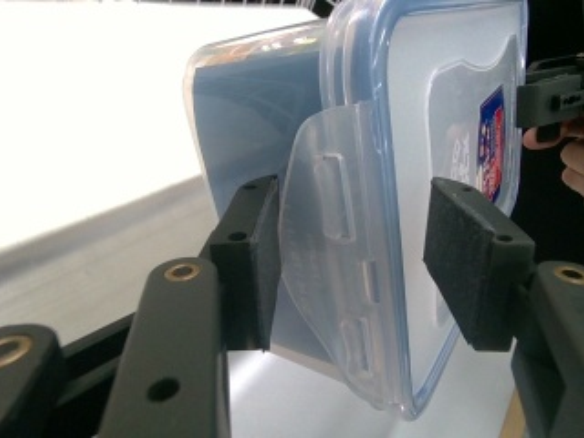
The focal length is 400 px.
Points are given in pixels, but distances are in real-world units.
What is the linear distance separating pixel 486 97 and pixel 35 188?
37.9 centimetres

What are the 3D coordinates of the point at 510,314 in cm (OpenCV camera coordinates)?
(4.6, 2.0, 7.9)

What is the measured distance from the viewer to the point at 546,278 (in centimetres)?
6.9

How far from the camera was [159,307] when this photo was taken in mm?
69

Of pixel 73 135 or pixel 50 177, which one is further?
pixel 73 135

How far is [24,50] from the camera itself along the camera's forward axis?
446 mm

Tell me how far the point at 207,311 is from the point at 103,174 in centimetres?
38.9

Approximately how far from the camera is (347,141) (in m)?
0.110

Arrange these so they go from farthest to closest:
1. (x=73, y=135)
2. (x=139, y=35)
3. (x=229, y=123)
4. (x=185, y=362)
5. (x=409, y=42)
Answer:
(x=139, y=35) → (x=73, y=135) → (x=229, y=123) → (x=409, y=42) → (x=185, y=362)

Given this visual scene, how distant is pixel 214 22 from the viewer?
59.9cm

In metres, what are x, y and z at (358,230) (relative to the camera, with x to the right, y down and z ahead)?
(0.021, 0.004, 0.123)

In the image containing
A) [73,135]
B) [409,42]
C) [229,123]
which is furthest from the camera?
[73,135]

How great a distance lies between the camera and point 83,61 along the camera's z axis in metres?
0.475

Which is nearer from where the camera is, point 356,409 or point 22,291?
point 22,291

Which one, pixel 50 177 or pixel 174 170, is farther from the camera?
pixel 174 170

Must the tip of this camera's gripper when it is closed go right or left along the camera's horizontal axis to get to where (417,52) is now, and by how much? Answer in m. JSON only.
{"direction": "right", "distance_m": 0.023}

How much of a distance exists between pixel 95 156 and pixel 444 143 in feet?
1.221

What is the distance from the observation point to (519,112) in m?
0.211

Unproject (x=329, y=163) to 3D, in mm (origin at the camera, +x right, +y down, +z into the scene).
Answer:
(11, -17, 118)

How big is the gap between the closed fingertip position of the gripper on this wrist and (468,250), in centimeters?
3.0

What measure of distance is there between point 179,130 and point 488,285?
1.544 ft

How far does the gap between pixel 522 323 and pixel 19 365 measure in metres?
0.085

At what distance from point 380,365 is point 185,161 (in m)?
0.376

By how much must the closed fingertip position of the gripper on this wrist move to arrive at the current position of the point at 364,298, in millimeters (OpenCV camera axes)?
(4, 21, 22)

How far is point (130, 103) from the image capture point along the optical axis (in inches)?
19.42

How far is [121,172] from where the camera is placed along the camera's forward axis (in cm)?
42.2

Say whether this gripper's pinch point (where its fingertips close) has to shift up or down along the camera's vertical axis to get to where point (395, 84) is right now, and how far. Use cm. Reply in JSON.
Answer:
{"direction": "up", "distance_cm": 4.8}
